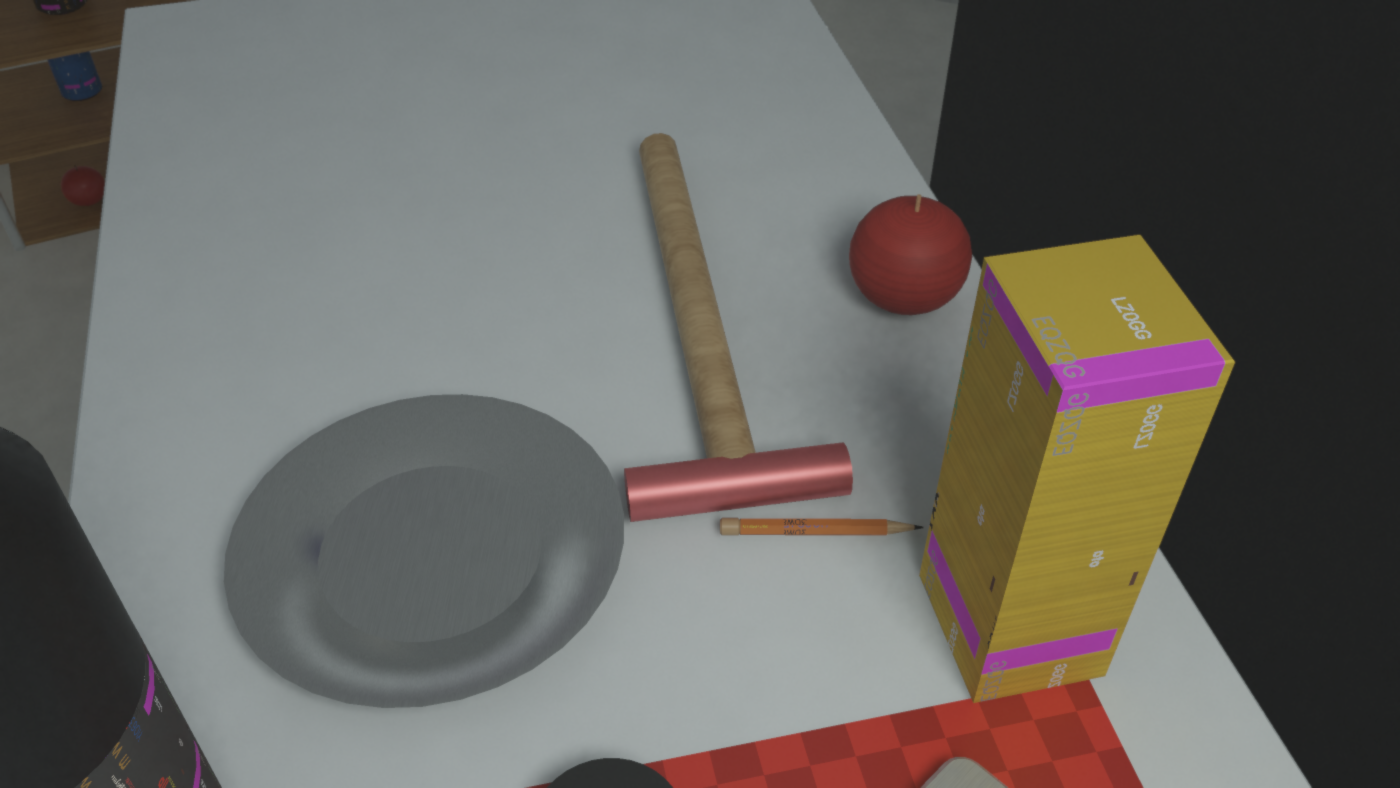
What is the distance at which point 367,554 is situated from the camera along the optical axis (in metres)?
0.617

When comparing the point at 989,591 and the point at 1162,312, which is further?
the point at 989,591

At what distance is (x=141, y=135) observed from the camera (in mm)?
871

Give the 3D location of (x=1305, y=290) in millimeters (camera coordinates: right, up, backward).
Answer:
(367, 63, -781)

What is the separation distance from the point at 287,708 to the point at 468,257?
31.2 centimetres

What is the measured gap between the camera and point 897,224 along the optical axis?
0.705 m

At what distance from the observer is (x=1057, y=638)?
0.540m

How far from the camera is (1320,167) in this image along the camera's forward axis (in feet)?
2.455

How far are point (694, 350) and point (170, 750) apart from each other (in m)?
0.353

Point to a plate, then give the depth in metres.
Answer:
[424, 551], 0.619 metres

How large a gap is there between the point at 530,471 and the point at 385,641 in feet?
0.374

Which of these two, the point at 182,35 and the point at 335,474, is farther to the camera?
the point at 182,35

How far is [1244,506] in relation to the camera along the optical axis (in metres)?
0.884

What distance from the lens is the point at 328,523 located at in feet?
2.066

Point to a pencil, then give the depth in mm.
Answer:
[812,526], 625 mm

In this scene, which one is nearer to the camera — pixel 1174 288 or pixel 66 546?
pixel 66 546

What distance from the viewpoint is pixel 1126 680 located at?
574mm

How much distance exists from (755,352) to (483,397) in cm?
15.4

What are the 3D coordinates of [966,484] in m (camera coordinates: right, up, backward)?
(0.110, -0.037, -0.529)
